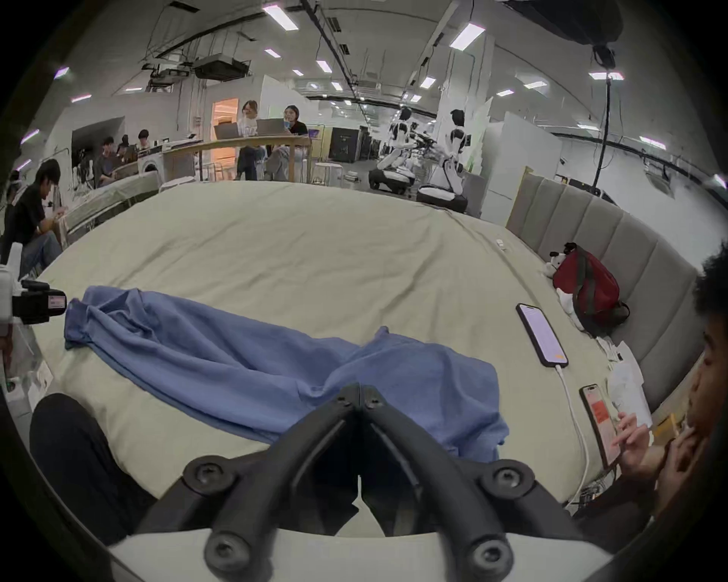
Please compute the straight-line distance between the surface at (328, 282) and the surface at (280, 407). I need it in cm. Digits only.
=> 22.0
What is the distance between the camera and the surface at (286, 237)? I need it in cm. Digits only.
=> 45.6
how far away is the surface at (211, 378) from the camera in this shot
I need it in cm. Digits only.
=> 16.2
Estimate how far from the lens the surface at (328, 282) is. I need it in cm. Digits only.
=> 34.8
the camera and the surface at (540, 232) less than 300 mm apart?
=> no
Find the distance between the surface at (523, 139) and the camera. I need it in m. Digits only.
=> 1.860
